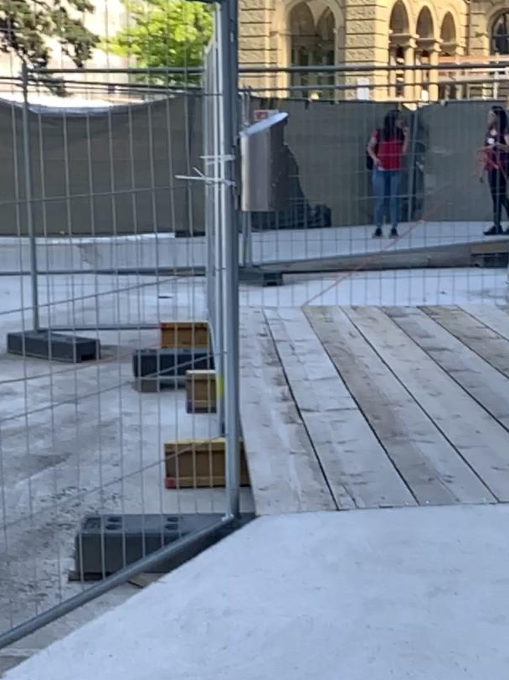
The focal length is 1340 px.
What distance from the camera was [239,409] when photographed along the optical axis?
15.3ft

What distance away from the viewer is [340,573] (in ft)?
13.2

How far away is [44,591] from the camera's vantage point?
14.7ft

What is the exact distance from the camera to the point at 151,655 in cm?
352

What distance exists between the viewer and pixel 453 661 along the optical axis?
3.39m

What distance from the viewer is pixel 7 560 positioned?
4.63 meters

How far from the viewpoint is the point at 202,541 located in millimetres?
4683
